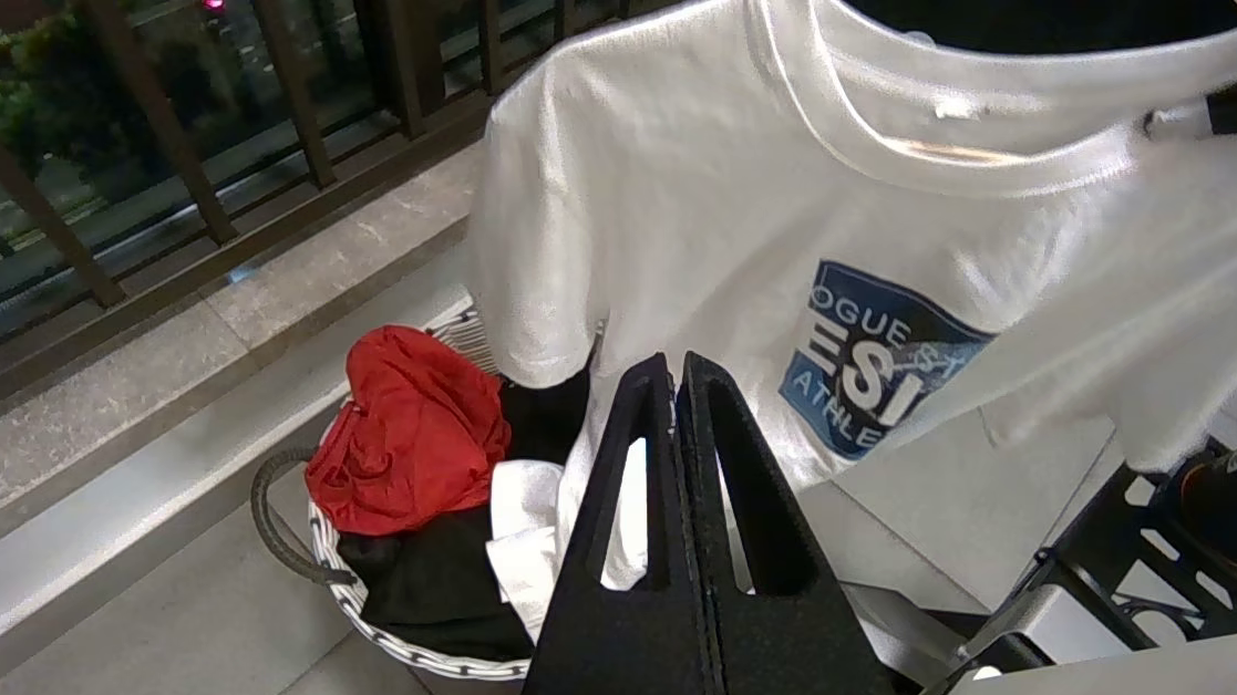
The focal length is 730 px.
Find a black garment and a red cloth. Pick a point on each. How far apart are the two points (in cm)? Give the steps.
Black garment: at (434, 604), depth ≈ 70.8 cm
Red cloth: at (410, 455), depth ≈ 66.9 cm
Gap across the image ≈ 14.9 cm
Depth gap = 70.8 - 66.9 = 3.9 cm
Straight-line distance = √(gap across the image² + depth gap²) = √(14.9² + 3.9²) = 15.4 cm
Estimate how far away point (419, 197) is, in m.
1.018
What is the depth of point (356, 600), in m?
0.666
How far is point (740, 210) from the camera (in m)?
0.446
